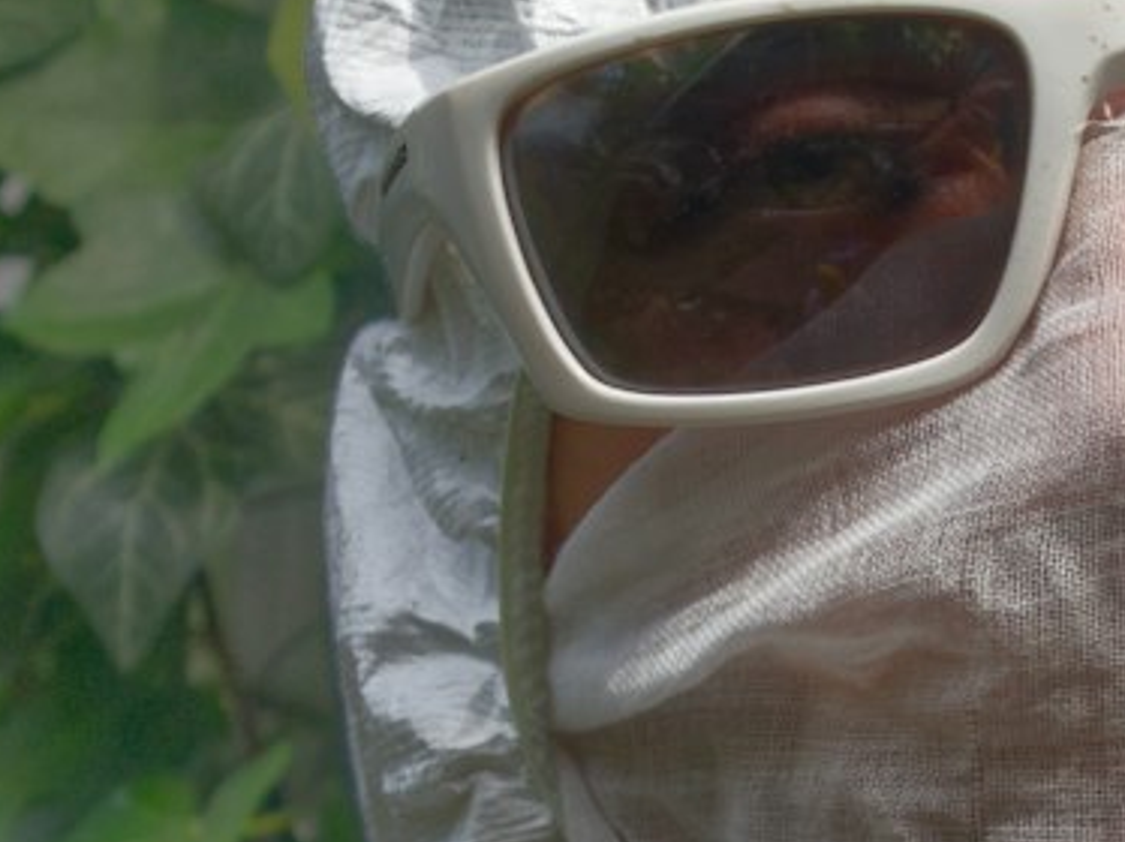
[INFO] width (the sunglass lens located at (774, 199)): 54 millimeters
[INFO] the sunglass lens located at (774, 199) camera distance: 593 millimeters
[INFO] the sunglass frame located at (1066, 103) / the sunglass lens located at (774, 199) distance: 36 millimeters
